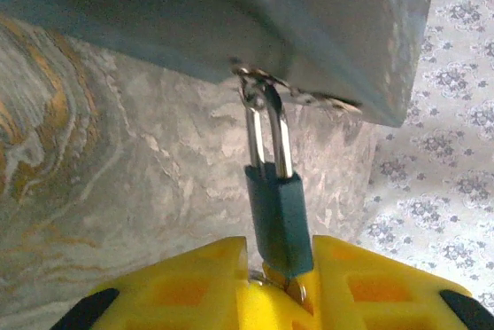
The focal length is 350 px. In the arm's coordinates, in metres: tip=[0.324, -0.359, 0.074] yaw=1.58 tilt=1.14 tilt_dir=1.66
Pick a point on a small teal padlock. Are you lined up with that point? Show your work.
Small teal padlock: pixel (278, 208)
Where the gripper would land if it went straight down: (278, 255)
Gap right in the picture ≈ -0.003 m
Gap up in the picture ≈ 0.018 m
Picture right, in the arm's axes = (cos(yaw), sin(yaw)) = (cos(1.58), sin(1.58)) = (-0.009, 1.000)
Picture up, in the arm's axes = (-sin(yaw), cos(yaw)) = (-1.000, -0.009)
Move = gap right × picture right + gap up × picture up = -0.003 × (-0.009, 1.000) + 0.018 × (-1.000, -0.009) = (-0.018, -0.003) m
Goal = tip + move = (0.324, -0.359) + (-0.018, -0.003) = (0.306, -0.362) m
Distance to move = √((-0.018)² + (-0.003)²) = 0.018 m
Lined up (within 0.02 m)? 0.018 < 0.02, so yes
